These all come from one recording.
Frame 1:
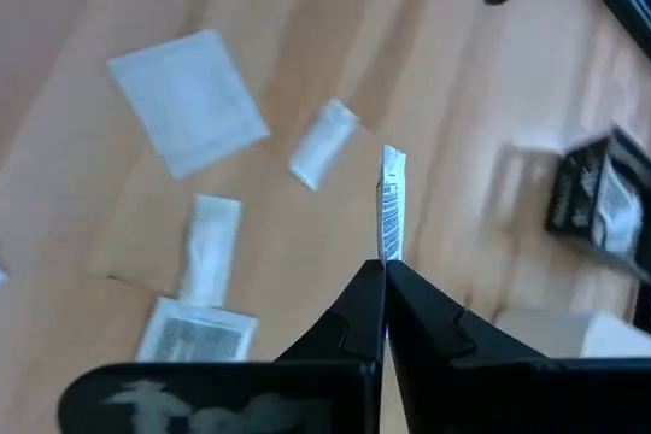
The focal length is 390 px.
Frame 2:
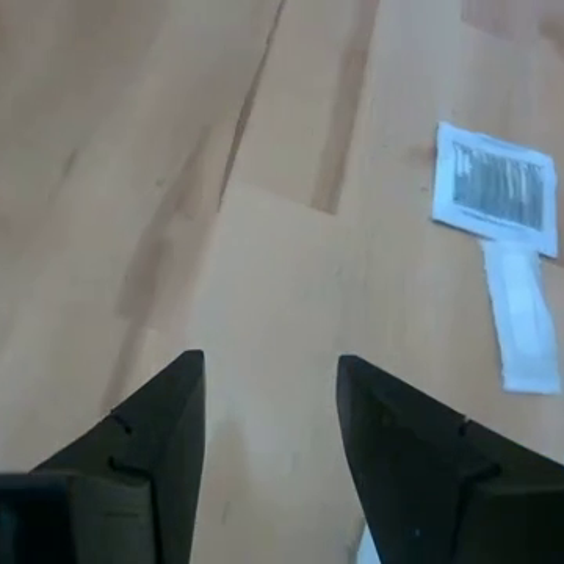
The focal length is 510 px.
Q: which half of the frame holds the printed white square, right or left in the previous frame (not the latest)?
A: left
